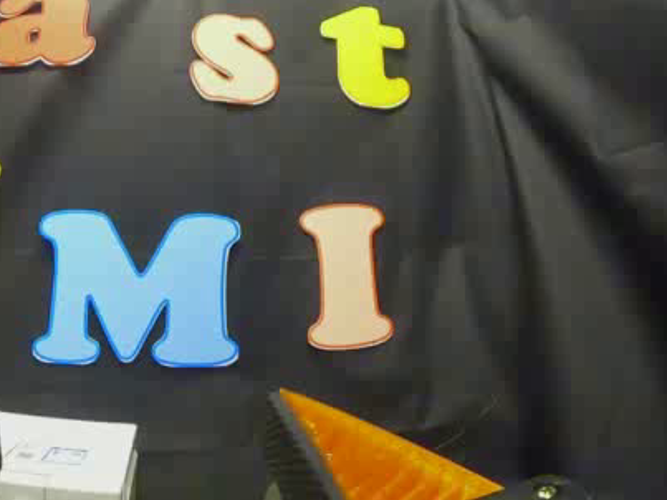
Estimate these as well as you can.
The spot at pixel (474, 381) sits 38.4 in from the camera.
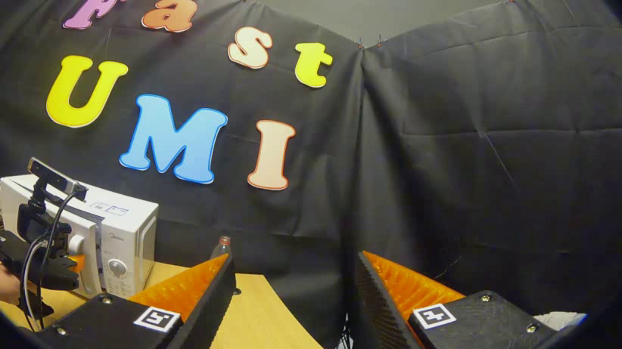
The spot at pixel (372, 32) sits 51.6 in from the camera.
